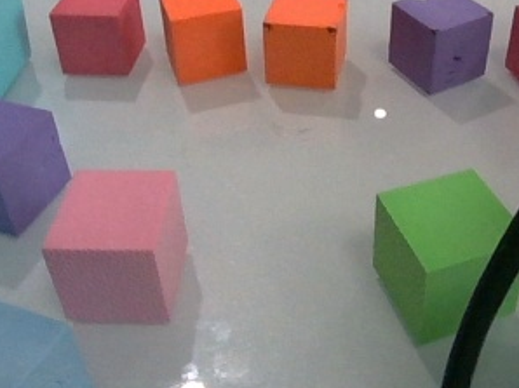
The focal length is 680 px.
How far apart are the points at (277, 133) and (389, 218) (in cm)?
18.3
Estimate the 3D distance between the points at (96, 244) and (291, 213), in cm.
15.9
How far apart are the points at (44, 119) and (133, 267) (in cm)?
13.9
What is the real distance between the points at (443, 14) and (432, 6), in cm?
1.3
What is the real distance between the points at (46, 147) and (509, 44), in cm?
36.8
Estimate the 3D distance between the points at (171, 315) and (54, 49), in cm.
30.9
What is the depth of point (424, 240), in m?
0.371
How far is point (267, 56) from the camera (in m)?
0.567
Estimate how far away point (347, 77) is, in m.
0.602
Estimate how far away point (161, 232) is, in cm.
36.3
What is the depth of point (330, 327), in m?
0.392
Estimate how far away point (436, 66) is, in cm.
55.3
